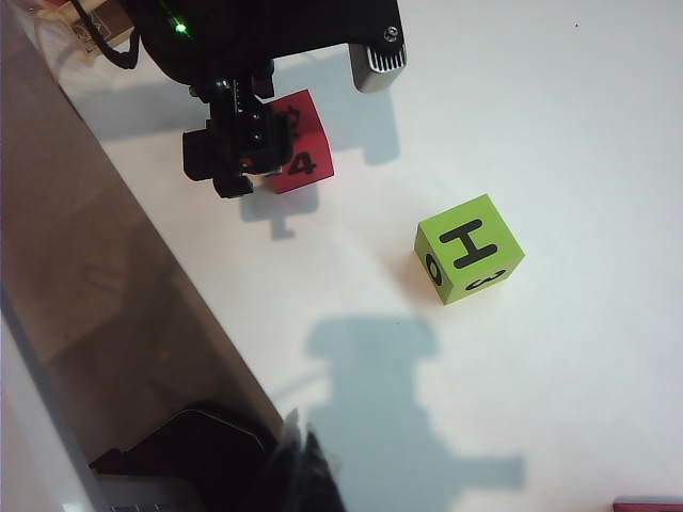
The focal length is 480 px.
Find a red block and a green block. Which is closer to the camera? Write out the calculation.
Red block: pixel (310, 165), depth ≈ 37.4 cm
Green block: pixel (467, 251), depth ≈ 31.7 cm
Comparison: 31.7 < 37.4
Closer: green block
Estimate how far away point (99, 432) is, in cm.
108.9
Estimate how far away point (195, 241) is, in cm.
38.9
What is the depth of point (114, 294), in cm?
119.3
